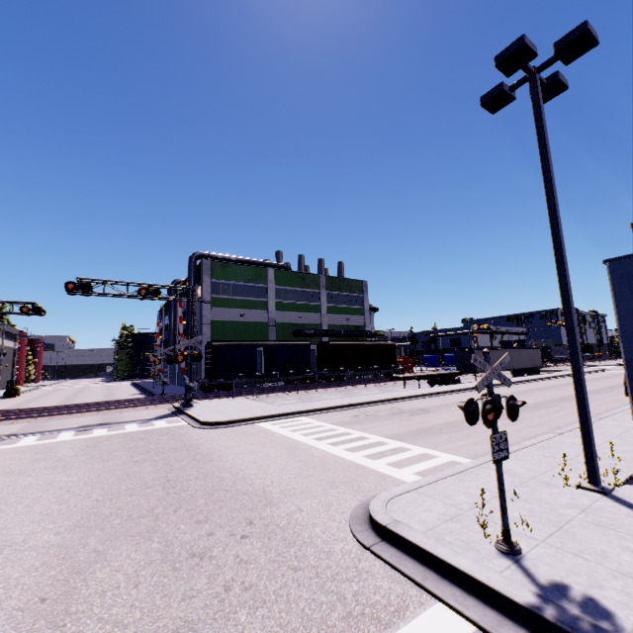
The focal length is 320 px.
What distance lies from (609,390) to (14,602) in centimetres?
3375

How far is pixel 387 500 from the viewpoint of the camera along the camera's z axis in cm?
646

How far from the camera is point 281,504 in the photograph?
280 inches

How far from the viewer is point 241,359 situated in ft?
105

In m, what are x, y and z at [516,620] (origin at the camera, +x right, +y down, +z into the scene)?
(2.35, 3.57, 3.71)

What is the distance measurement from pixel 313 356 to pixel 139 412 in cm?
2385

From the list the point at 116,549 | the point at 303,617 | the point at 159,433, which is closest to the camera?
the point at 303,617

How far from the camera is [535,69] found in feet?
26.1

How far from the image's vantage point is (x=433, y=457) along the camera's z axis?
32.8 ft

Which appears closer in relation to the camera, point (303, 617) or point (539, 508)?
point (303, 617)

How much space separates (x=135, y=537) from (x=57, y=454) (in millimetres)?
9033

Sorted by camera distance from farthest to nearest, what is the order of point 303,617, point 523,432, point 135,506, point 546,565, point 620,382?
point 620,382 → point 523,432 → point 135,506 → point 546,565 → point 303,617

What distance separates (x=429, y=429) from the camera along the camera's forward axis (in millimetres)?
13789

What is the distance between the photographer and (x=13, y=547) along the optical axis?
19.1 feet

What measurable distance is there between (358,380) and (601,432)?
29.9 metres

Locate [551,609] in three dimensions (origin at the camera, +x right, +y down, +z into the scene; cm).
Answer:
(265, 331, 357)

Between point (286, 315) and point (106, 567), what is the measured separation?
3644cm

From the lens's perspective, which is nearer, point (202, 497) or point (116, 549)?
point (116, 549)

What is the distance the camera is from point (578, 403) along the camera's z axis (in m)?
6.94

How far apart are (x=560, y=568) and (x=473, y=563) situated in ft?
3.68

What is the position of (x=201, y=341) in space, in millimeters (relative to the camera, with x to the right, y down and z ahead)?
(-12788, 2799, 35125)

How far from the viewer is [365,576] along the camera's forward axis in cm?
468

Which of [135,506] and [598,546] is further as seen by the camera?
[135,506]
